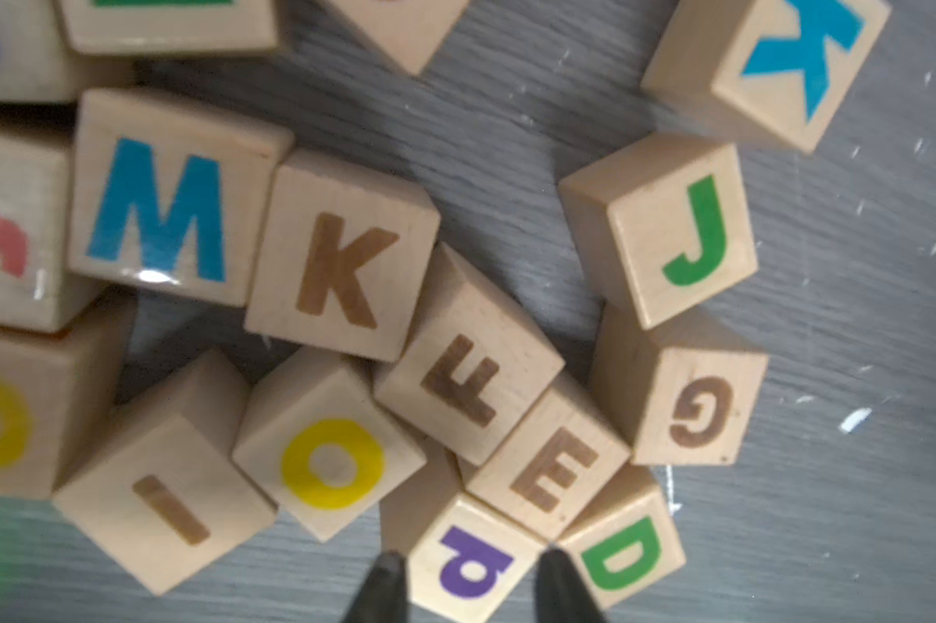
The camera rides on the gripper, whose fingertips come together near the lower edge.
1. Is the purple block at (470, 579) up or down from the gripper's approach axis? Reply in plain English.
To aim directly at the purple block at (470, 579), the end effector must shift, in its own frame, down.
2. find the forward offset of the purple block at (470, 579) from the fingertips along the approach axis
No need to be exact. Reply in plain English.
Along the gripper's pointing direction, the purple block at (470, 579) lies ahead of the fingertips by 19 mm.
